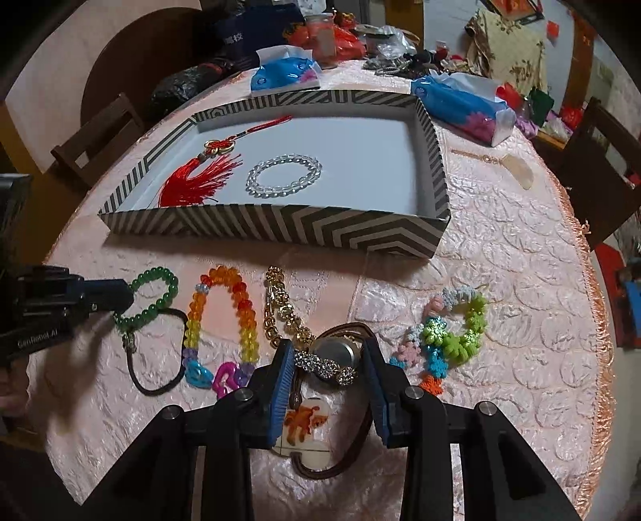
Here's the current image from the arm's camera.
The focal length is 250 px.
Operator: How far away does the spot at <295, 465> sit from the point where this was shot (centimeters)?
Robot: 9.8 cm
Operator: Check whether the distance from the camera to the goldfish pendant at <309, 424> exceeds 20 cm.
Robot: No
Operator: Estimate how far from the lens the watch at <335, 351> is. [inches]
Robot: 4.5 in
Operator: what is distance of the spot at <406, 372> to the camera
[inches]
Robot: 4.6 in
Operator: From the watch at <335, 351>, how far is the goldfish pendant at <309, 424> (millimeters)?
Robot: 38 mm
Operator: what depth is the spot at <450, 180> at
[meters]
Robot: 0.185 m
